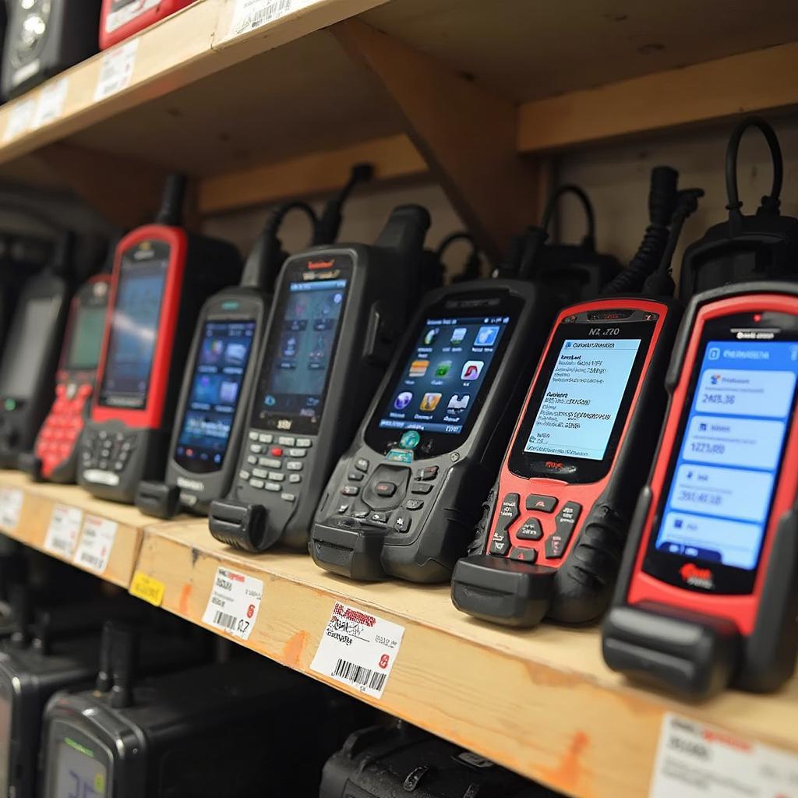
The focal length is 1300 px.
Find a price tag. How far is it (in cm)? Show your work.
Location: (358, 650)
Edges: (330, 616), (386, 683)
Apparent span = sqrt((386 - 330)**2 + (683 - 616)**2) = 87 px
Real span ~ 4.2 cm
Depth = focal length * real span / apparent span = 1300 * 4.2 / 87 = 62.8 cm
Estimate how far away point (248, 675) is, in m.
0.93
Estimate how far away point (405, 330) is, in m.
0.79
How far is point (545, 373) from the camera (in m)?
0.69
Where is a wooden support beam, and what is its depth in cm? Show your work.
Location: (455, 134)
Edges: (354, 19), (527, 223)
Apparent span = sqrt((527 - 354)**2 + (223 - 19)**2) = 267 px
Real span ~ 17.4 cm
Depth = focal length * real span / apparent span = 1300 * 17.4 / 267 = 84.7 cm
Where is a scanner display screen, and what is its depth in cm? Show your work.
Location: (133, 333)
Edges: (121, 407), (147, 260)
Apparent span = sqrt((147 - 121)**2 + (407 - 260)**2) = 149 px
Real span ~ 11.2 cm
Depth = focal length * real span / apparent span = 1300 * 11.2 / 149 = 97.7 cm
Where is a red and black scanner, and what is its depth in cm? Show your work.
Location: (579, 444)
Edges: (512, 623), (675, 173)
Apparent span = sqrt((675 - 512)**2 + (623 - 173)**2) = 479 px
Real span ~ 23.7 cm
Depth = focal length * real span / apparent span = 1300 * 23.7 / 479 = 64.3 cm
